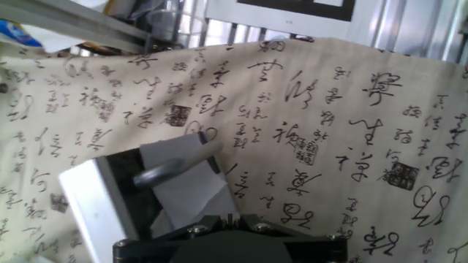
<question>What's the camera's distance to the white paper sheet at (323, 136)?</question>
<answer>The camera sees the white paper sheet at (323, 136) at a depth of 0.424 m.</answer>
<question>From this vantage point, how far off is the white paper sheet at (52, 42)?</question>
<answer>The white paper sheet at (52, 42) sits 0.411 m from the camera.</answer>
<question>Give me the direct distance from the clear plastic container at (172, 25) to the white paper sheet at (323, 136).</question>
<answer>The segment joining the clear plastic container at (172, 25) and the white paper sheet at (323, 136) has a length of 0.254 m.</answer>
